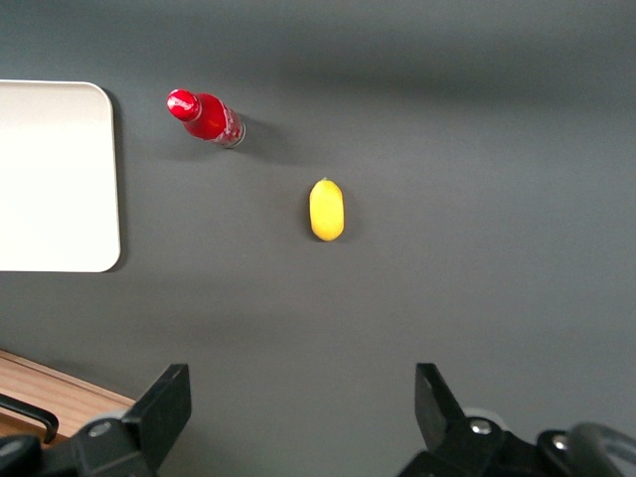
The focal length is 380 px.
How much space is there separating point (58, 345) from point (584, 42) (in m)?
0.887

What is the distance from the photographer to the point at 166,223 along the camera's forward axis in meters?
0.552

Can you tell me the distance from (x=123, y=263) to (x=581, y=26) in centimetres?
73.8

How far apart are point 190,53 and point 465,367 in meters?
0.615

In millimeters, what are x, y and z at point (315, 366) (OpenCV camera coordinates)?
(-11, 195, 588)

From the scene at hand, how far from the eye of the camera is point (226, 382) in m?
0.587

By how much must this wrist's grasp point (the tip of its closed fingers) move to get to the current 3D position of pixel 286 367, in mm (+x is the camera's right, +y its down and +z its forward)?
(-45, 143, 432)

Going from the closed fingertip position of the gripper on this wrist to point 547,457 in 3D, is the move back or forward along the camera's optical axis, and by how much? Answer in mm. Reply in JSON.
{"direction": "back", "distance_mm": 70}

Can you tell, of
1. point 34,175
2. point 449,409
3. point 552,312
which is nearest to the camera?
point 449,409

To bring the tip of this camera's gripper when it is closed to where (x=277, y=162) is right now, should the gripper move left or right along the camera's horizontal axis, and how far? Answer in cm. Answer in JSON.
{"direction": "left", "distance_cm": 5.4}

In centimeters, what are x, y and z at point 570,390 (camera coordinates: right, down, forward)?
(39.8, 24.2, 60.8)

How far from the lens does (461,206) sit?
0.563 metres

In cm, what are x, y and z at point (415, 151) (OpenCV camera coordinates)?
(13.4, -12.6, 55.1)

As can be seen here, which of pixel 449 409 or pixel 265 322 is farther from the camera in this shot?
pixel 265 322

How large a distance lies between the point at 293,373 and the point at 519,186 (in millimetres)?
440

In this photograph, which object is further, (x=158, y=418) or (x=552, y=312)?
(x=552, y=312)

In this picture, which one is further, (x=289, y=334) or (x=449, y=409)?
(x=289, y=334)

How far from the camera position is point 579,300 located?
58.8 cm

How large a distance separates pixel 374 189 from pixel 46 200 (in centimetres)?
46.8

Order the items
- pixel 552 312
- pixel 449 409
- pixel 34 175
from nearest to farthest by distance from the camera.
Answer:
1. pixel 449 409
2. pixel 34 175
3. pixel 552 312

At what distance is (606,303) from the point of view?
0.590 metres

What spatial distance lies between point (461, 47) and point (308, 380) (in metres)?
0.537

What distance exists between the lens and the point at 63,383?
22.28 inches

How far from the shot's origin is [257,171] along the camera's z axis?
546 mm

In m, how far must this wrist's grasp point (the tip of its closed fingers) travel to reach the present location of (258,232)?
0.416

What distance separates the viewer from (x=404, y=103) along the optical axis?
1.777ft

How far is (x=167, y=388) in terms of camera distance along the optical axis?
0.123m
